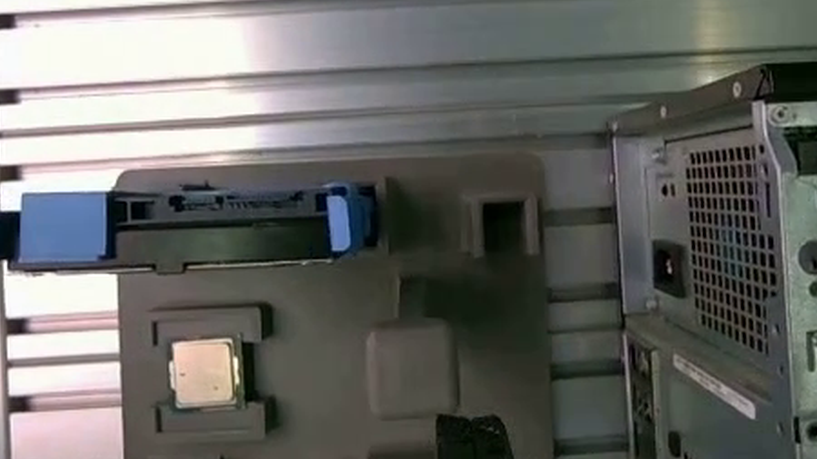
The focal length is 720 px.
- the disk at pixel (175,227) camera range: 8.5 inches
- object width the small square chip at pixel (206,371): 1.4 inches
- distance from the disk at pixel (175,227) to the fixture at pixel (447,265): 6.9 inches
